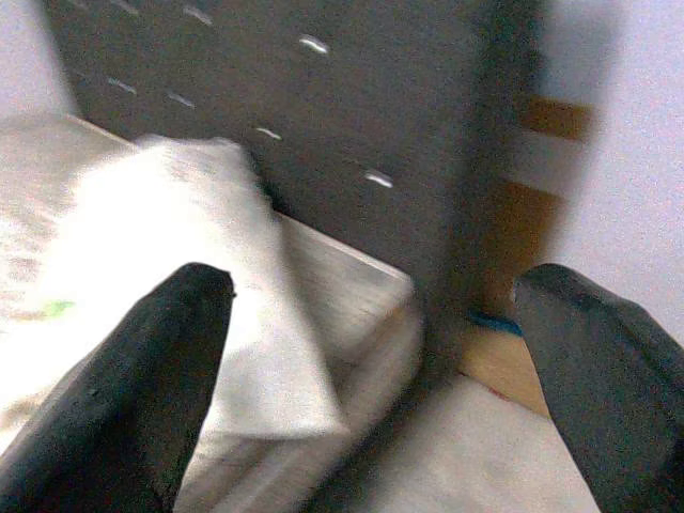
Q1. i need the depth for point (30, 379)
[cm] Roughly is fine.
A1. Somewhere near 42 cm.

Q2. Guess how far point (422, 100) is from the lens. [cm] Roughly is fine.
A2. Somewhere near 54 cm.

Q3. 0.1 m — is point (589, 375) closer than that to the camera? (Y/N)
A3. Y

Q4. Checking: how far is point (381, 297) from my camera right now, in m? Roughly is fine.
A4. Looks like 0.64 m.

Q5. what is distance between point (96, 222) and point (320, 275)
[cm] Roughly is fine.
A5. approx 31 cm

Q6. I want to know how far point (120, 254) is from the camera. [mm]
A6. Its depth is about 496 mm.

